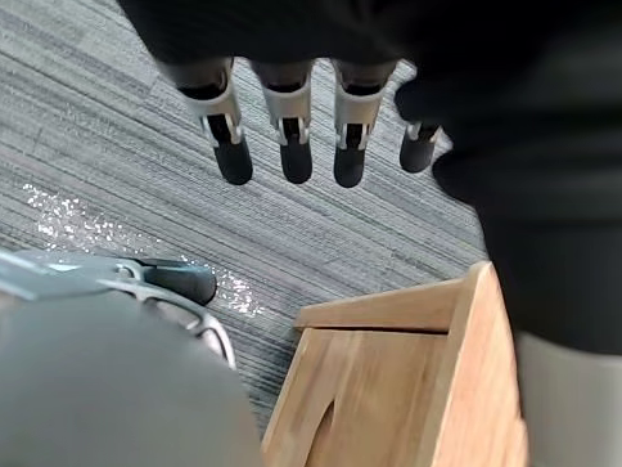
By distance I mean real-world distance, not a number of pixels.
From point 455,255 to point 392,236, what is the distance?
0.450 feet

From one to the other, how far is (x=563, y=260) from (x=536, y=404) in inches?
1.31

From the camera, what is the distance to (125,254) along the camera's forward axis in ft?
2.012

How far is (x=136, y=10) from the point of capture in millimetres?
84

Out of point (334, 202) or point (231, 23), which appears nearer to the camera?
point (231, 23)

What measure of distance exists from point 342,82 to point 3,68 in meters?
0.708

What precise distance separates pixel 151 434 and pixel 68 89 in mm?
678

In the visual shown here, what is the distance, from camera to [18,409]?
9.1 cm

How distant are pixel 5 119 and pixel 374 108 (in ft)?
2.219

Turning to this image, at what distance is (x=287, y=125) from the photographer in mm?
176

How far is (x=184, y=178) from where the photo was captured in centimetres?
65.1

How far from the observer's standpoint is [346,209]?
0.719 metres

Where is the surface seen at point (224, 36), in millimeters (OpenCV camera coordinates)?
(-19, -44, 87)

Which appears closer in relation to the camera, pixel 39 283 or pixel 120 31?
pixel 39 283

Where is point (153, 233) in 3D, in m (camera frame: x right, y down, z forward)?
(-0.254, 0.000, 0.628)

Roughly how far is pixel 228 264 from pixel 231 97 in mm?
529

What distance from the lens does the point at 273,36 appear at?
8.5cm

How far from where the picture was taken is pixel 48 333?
4.54 inches

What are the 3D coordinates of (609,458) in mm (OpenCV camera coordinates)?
(53, 40, 68)

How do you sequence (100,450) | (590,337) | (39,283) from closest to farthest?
(590,337) < (100,450) < (39,283)

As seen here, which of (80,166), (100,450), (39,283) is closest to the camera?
(100,450)

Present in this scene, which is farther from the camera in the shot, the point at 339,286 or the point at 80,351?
the point at 339,286

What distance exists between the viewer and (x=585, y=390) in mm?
67
